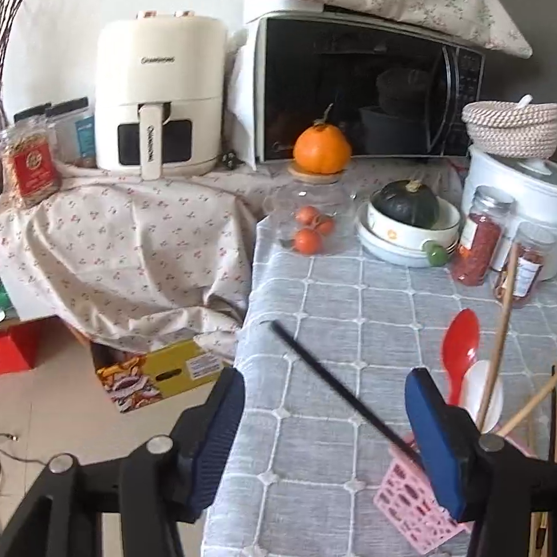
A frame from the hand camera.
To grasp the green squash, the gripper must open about 10.0cm.
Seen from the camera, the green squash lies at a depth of 50.1cm.
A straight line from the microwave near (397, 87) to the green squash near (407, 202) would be 22.8cm long.
